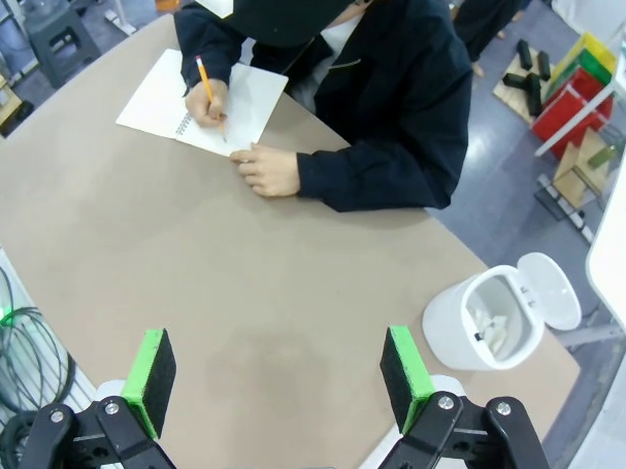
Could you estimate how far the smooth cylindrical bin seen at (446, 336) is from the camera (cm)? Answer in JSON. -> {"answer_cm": 49.2}
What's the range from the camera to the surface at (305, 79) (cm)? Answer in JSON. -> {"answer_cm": 78.0}
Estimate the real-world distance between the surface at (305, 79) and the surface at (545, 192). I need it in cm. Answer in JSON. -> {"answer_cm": 161.8}
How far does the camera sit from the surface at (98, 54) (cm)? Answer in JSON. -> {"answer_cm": 168.2}
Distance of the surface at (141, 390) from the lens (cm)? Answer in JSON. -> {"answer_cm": 9.5}
